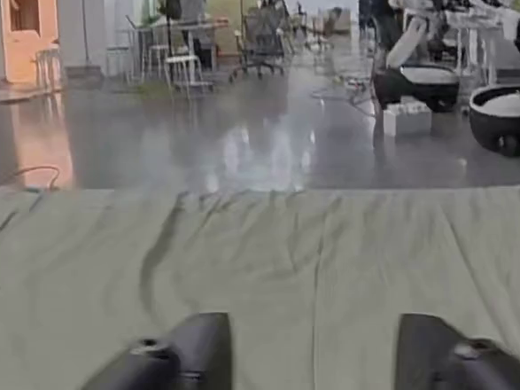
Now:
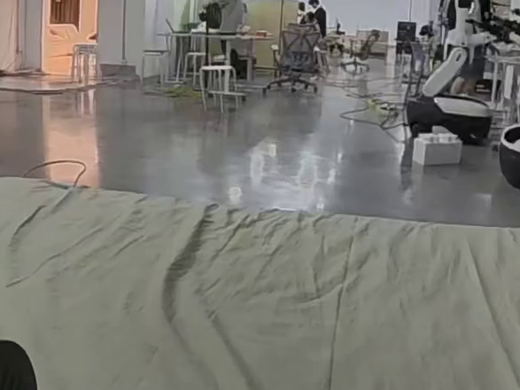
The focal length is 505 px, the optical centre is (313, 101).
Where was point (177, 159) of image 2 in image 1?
[150, 154]
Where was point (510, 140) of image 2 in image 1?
[479, 104]
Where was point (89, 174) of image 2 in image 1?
[64, 177]
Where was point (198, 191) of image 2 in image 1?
[173, 183]
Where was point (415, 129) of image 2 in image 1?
[383, 102]
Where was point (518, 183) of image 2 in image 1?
[491, 145]
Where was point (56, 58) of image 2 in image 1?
[19, 65]
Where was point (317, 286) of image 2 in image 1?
[293, 263]
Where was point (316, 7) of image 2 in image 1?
out of view
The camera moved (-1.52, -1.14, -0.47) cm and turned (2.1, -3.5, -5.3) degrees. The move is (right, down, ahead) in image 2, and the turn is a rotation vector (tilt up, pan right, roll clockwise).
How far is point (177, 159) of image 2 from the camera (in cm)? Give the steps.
Match in image 1: (150, 154)
Lens distortion: too large to triangulate
Depth: about 340.8 cm
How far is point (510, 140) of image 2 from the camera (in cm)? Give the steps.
Match in image 1: (479, 104)
Lens distortion: too large to triangulate
Depth: about 295.3 cm
